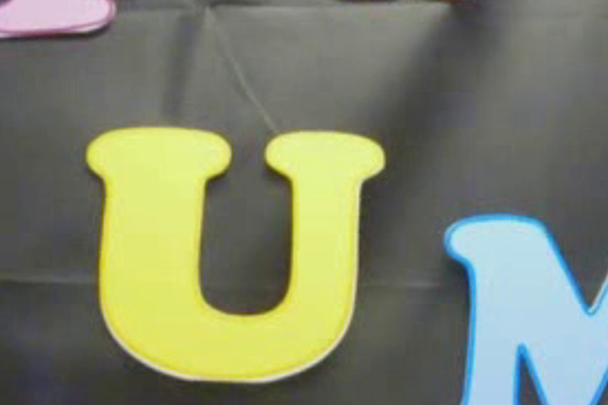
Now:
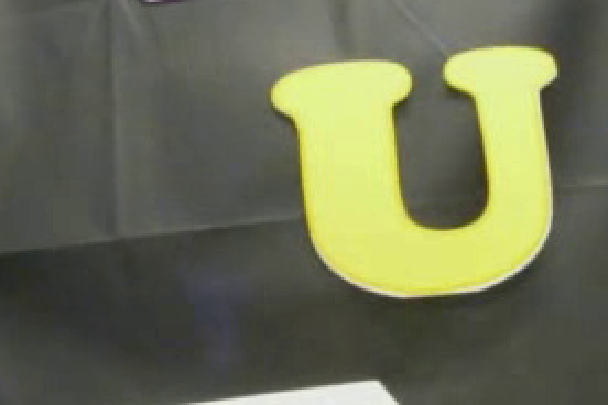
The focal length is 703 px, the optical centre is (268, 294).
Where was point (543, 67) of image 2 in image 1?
[370, 157]
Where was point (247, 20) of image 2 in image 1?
[84, 71]
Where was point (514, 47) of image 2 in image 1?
[344, 133]
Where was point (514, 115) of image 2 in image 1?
[330, 205]
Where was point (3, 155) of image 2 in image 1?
out of view
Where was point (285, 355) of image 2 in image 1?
out of view
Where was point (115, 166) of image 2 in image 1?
out of view
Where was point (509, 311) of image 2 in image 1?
out of view
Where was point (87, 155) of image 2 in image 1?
out of view
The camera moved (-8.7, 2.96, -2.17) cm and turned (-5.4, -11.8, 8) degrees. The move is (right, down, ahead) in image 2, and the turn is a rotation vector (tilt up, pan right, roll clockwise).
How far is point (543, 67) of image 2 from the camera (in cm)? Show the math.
Same point in image 1: (370, 157)
Lens distortion: too large to triangulate
Estimated depth ≈ 79.4 cm
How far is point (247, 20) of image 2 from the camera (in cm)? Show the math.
Same point in image 1: (84, 71)
Lens distortion: too large to triangulate
Estimated depth ≈ 89.8 cm
